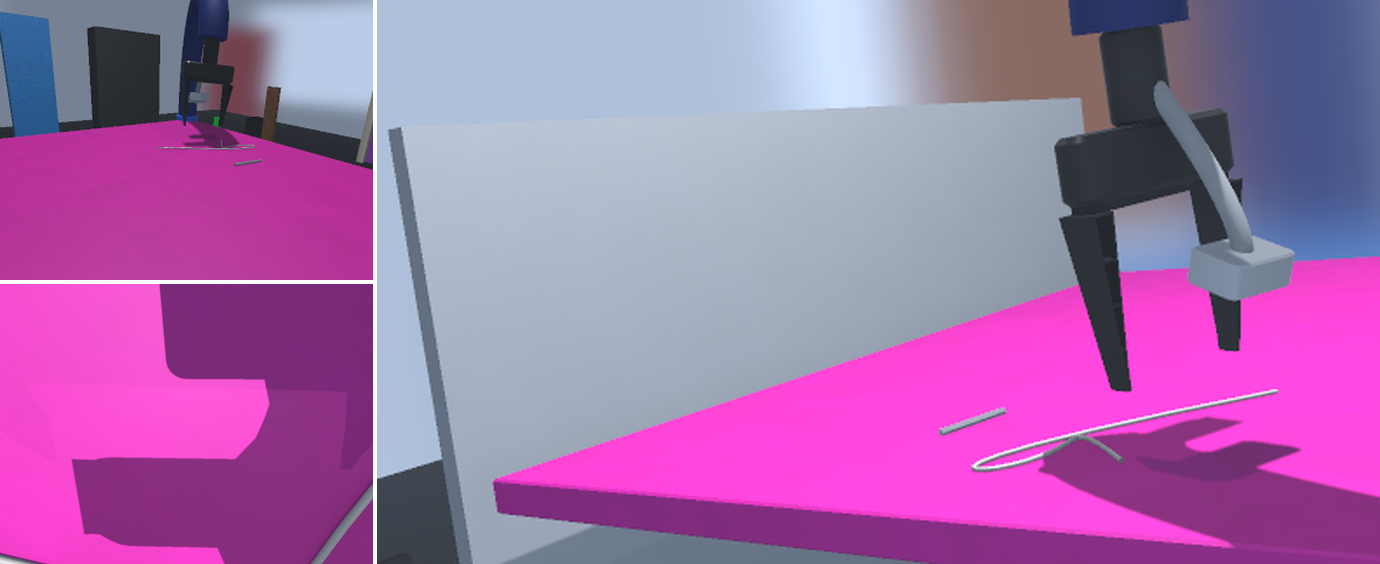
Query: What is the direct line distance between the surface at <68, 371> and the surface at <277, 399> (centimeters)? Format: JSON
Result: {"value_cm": 7.5}
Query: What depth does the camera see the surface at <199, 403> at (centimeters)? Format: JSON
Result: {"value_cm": 11.2}
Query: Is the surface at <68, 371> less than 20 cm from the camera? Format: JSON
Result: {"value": true}
